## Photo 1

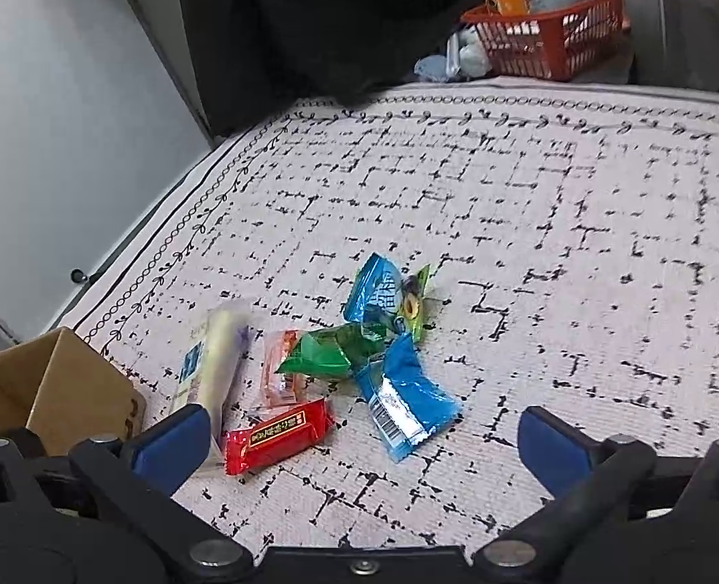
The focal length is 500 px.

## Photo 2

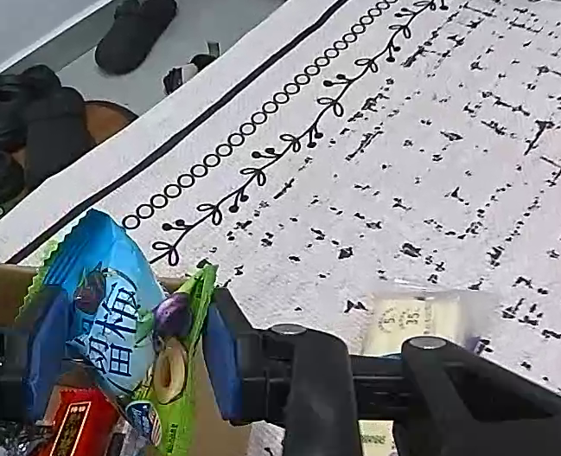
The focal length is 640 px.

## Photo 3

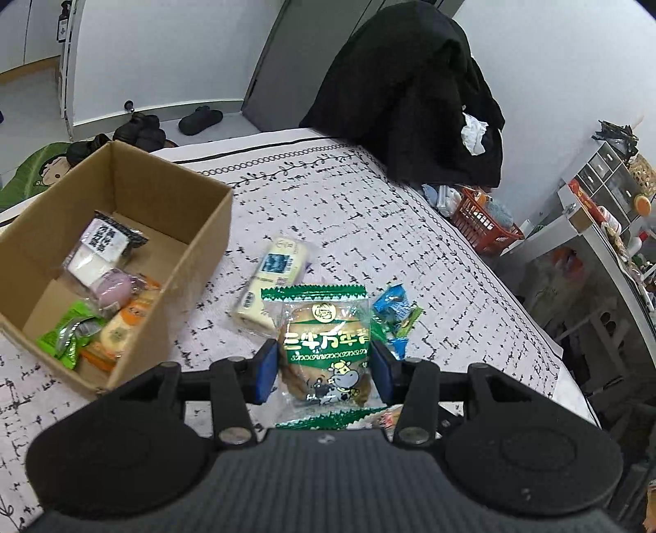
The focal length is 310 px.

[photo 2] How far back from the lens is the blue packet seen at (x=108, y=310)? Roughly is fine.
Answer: Roughly 14 cm.
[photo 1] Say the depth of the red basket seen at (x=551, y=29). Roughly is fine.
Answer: Roughly 43 cm.
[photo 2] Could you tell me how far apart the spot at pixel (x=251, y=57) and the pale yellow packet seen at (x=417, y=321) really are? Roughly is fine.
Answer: Roughly 25 cm.
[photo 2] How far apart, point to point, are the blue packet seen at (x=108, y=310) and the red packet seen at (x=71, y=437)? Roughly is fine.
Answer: Roughly 15 cm.
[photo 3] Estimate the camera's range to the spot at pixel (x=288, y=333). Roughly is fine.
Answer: Roughly 14 cm.
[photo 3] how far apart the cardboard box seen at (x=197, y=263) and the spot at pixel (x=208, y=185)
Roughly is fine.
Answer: Roughly 8 cm.
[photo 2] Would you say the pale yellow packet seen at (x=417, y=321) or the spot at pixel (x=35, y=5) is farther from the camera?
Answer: The spot at pixel (x=35, y=5).
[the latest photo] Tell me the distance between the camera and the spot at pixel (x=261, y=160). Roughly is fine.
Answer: Roughly 45 cm.
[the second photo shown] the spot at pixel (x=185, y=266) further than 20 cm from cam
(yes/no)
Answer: Yes.
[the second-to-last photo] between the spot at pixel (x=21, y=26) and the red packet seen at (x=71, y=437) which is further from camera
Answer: The spot at pixel (x=21, y=26).
